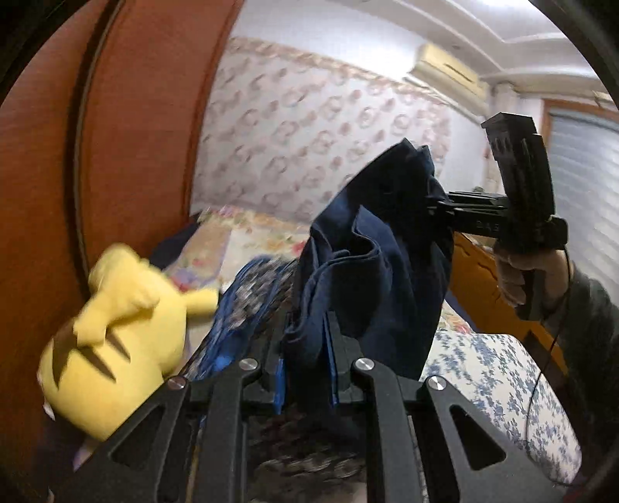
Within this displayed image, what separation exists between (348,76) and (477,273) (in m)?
1.895

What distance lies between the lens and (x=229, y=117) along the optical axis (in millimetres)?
1612

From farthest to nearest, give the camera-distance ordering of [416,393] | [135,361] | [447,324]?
[447,324] > [135,361] > [416,393]

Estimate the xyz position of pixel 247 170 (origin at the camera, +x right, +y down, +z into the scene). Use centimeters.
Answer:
(-50.2, -72.1, 184.4)

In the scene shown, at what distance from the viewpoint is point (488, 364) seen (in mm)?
297

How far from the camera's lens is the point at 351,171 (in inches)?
75.91

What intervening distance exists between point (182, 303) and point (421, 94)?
7.616ft

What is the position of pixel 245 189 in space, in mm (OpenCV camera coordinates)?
(-528, -574, 1913)

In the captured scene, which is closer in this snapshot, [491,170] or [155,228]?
[155,228]

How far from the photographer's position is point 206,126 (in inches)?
63.86

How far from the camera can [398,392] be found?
0.060 m

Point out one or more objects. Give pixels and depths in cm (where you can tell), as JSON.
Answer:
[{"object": "floral bedspread", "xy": [495, 379]}, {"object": "navy garment", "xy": [371, 271], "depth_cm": 13.5}, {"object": "yellow plush toy", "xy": [116, 329], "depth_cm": 25.9}, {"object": "wooden wardrobe", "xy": [116, 155], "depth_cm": 40.2}]

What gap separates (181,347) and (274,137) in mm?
1775

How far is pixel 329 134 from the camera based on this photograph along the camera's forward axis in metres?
1.766

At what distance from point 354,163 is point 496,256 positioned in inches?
74.76

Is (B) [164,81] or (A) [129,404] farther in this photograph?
(B) [164,81]

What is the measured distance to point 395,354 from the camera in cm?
13.6

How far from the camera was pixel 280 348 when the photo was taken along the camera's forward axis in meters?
0.090
